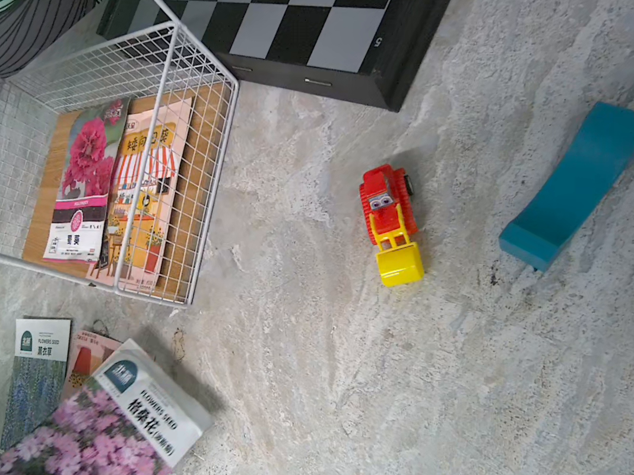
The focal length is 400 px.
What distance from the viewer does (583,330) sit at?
231mm

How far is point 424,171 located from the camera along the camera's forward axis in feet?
0.948

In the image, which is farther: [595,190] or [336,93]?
[336,93]

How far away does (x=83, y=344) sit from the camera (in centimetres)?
36.7

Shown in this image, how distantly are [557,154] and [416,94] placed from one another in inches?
3.67

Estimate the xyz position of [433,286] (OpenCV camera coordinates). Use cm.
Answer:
(6.9, 3.0, 26.5)

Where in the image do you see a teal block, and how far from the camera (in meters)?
(577, 187), 0.241 meters

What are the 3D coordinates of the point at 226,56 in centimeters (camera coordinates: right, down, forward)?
(-7.9, -14.1, 34.5)

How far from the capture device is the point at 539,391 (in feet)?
0.753

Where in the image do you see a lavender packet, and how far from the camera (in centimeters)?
[34, 378], 39.5 centimeters

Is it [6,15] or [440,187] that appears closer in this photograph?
[440,187]

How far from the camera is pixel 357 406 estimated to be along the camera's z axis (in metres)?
0.261

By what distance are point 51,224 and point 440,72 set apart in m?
0.423

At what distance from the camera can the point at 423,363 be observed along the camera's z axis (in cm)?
25.4

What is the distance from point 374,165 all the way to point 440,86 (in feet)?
0.201

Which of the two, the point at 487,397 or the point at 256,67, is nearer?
the point at 487,397

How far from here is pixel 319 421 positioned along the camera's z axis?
26.7 cm

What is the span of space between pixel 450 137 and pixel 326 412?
187mm

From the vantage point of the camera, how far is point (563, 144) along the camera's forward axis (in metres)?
0.261
